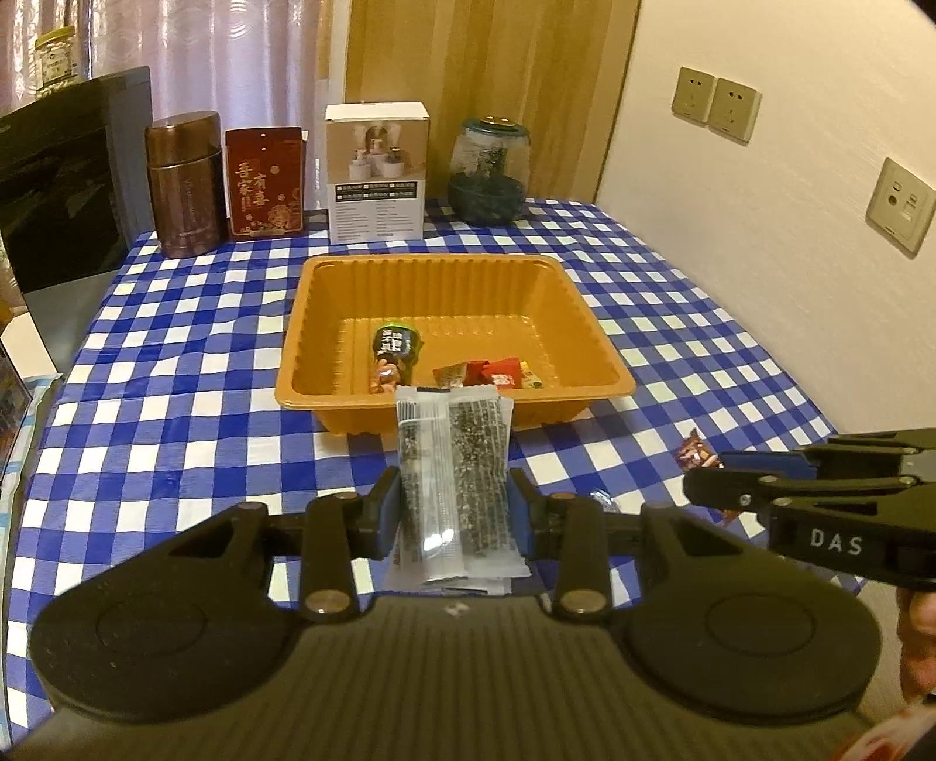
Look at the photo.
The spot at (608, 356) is 62 mm above the tabletop.
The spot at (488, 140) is 141 mm above the tabletop.
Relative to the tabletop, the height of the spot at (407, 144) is 140 mm.
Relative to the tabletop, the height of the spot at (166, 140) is 173 mm.
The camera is 277 mm above the tabletop.
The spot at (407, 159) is 119 mm above the tabletop.
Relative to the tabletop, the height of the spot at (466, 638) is 214 mm.
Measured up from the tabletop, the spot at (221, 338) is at 0 mm.
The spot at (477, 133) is 149 mm above the tabletop.
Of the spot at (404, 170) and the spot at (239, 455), the spot at (239, 455) is lower.
